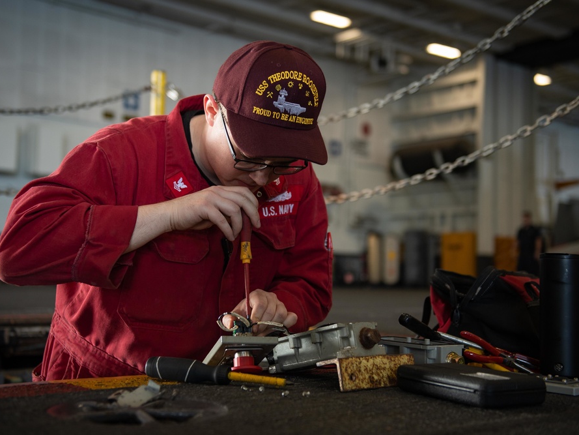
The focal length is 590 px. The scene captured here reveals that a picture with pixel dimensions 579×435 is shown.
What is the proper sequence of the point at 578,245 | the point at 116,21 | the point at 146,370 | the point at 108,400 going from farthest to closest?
1. the point at 578,245
2. the point at 116,21
3. the point at 146,370
4. the point at 108,400

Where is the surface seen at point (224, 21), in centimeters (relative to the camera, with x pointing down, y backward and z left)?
(-328, -989, 109)

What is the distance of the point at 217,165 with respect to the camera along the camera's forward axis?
1319 mm

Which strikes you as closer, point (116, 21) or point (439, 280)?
point (439, 280)

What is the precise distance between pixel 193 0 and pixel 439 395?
9311 mm

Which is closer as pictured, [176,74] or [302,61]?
[302,61]

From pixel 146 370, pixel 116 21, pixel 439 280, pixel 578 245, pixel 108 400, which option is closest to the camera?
pixel 108 400

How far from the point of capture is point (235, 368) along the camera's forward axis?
3.62 feet

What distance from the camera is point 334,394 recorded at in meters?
0.99

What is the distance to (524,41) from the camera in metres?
10.3

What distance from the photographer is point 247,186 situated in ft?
4.43

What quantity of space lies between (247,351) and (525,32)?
1011 cm

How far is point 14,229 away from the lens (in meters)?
1.14

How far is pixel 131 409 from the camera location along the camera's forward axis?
80cm

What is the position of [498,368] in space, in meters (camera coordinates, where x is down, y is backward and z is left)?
(0.30, -1.20, -0.42)

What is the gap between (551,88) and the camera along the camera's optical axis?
1292cm

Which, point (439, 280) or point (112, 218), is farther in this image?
point (439, 280)

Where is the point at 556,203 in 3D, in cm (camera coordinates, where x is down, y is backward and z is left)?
(-33, -1410, -636)

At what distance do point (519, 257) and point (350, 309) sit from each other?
5009 mm

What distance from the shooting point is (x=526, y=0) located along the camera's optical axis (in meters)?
8.85

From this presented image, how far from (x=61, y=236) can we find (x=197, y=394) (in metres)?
0.42

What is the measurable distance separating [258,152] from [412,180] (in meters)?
1.70

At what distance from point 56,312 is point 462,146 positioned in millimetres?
9768
